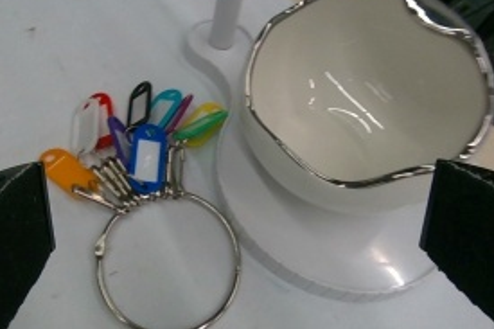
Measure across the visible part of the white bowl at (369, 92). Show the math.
Actual span ≈ 12.4 cm
Edge pixels: (278, 181), (448, 11)
Apparent span = √((448 − 278)² + (181 − 11)²) = 240 px
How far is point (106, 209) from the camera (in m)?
0.25
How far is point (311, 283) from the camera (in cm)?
22.3
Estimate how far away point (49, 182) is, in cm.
25.1
